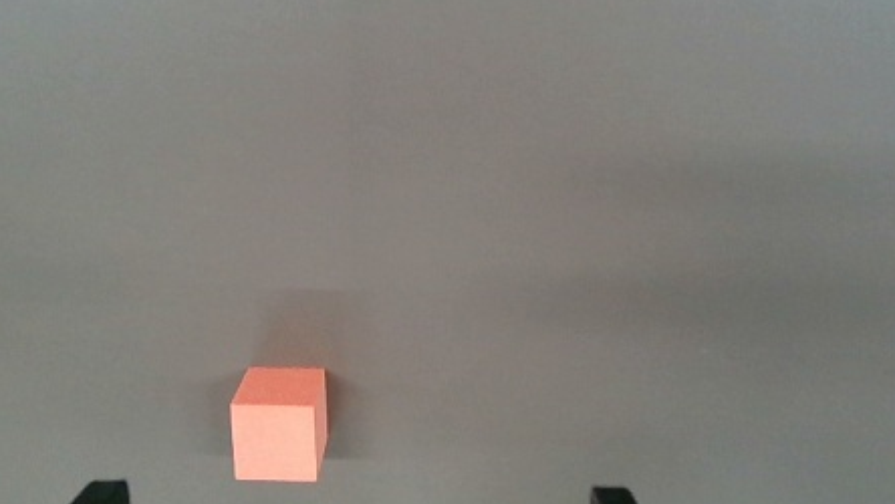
Input: Measuring x from the photo's centre, increasing to the right, is the orange block located at (281,424)'s horizontal error positive or negative?
Output: negative
Input: Would cropping away the right half of the photo leave the orange block located at (281,424) in it?
Output: yes
